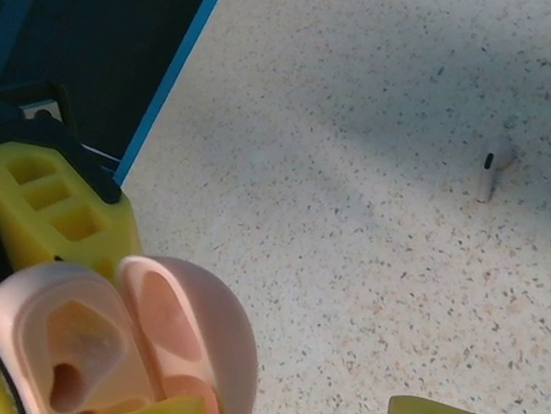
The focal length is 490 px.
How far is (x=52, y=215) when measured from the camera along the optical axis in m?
0.116

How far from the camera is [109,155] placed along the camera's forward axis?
70.6cm

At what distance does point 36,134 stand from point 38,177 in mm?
13

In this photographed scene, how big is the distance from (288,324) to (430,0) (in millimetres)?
230

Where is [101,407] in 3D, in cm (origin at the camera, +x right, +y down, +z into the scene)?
(-3.2, 3.7, 8.8)

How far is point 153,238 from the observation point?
1.698 ft

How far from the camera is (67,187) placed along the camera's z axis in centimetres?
12.4

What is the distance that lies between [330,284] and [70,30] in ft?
1.672

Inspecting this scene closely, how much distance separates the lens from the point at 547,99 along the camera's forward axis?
0.768ft

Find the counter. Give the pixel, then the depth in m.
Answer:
(410, 85), 0.308 m

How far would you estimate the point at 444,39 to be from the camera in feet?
0.983

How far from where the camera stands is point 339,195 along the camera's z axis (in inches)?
12.67

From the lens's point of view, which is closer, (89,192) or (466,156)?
(89,192)

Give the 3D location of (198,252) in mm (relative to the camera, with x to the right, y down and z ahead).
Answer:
(-68, 41, 435)

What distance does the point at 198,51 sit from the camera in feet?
1.964

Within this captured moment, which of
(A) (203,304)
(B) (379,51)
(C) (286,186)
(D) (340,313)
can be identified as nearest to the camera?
(A) (203,304)

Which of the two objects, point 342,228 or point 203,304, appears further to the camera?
point 342,228

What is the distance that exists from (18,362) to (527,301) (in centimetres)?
19.9
